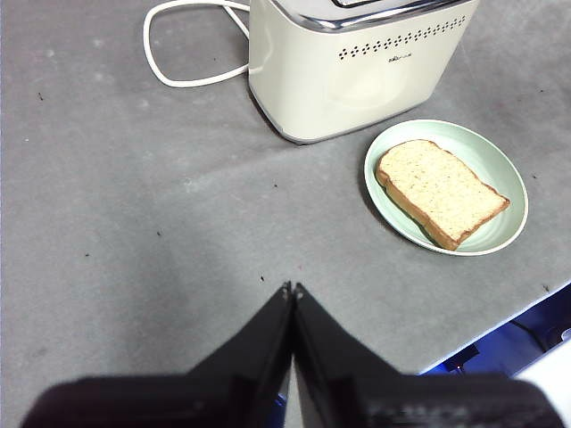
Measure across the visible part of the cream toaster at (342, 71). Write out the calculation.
Real size ≈ 24.5 cm
Edge pixels: (249, 71), (442, 71)
Size in the image = 442 - 249 = 193 px
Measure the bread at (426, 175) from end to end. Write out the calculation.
Real size ≈ 13.8 cm
Edge pixels: (395, 146), (478, 226)
Size in the image = √((478 - 395)² + (226 - 146)²) = 115 px
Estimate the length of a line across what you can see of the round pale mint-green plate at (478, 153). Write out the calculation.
Real size ≈ 19.7 cm
Edge pixels: (369, 149), (523, 226)
Size in the image = √((523 - 369)² + (226 - 149)²) = 172 px
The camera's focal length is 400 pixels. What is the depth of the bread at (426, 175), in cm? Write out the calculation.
Depth = focal length × real size / size in the image = 400 × 13.8 / 115 = 48.0 cm
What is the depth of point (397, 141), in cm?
53.6
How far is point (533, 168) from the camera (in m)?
0.549
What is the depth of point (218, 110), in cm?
54.8
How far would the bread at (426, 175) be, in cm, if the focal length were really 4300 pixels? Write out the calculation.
Depth = focal length × real size / size in the image = 4300 × 13.8 / 115 = 516.0 cm
